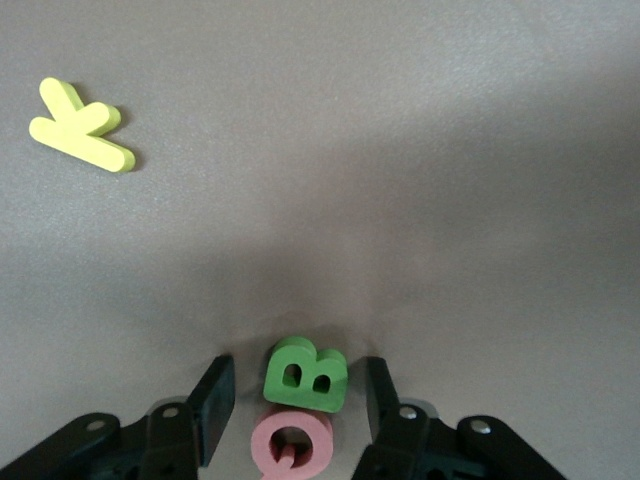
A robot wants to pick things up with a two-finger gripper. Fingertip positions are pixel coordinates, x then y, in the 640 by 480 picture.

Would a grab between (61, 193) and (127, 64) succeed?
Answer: Yes

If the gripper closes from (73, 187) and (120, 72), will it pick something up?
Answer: Yes

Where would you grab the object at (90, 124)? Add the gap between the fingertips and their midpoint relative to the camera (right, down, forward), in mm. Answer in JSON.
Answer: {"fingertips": [[74, 186], [112, 69]], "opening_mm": 43, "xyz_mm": [-81, -40, 136]}

